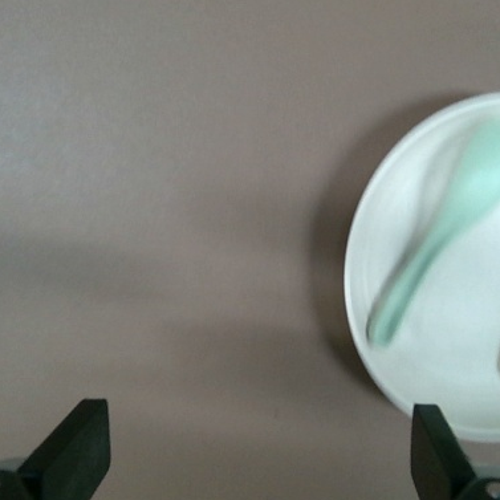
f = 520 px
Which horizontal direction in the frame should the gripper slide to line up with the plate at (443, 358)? right
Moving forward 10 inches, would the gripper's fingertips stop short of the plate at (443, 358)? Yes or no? no
